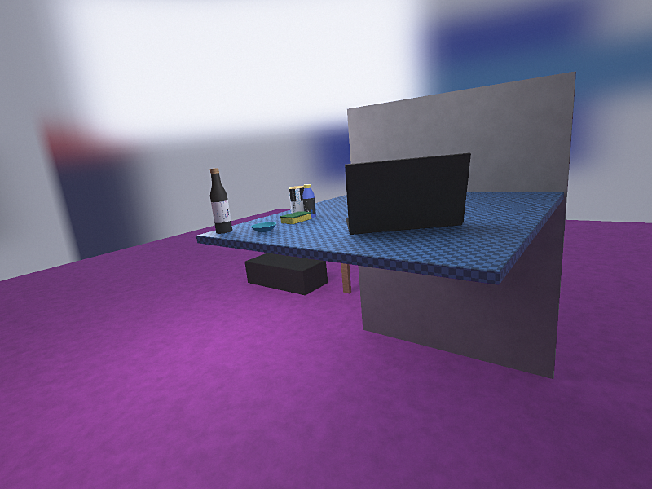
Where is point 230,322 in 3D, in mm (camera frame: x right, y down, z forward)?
(-688, 559, 2679)

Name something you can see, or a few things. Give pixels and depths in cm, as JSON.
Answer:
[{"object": "bottle", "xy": [219, 204], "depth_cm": 132.7}, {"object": "sponge", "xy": [296, 218], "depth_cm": 140.5}, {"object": "can", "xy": [297, 198], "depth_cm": 151.3}]

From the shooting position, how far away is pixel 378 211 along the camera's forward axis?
1.115 metres

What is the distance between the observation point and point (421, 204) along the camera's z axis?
1.106 m

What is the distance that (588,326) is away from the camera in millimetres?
2185

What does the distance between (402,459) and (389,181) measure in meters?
1.041

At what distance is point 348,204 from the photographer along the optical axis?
1102 millimetres

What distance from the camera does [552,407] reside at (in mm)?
1579

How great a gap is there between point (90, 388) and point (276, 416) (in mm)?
1115

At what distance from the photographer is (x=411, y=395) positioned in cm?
173.5

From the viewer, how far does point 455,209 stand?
1116mm

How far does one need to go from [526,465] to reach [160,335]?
7.358ft

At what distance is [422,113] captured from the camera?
5.943ft

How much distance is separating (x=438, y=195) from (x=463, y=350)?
4.028 ft

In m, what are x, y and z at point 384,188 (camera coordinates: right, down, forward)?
(0.168, -0.161, 1.079)

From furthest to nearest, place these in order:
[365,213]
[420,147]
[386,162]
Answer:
1. [420,147]
2. [365,213]
3. [386,162]

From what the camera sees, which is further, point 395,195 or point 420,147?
point 420,147

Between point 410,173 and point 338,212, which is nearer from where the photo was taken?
point 410,173
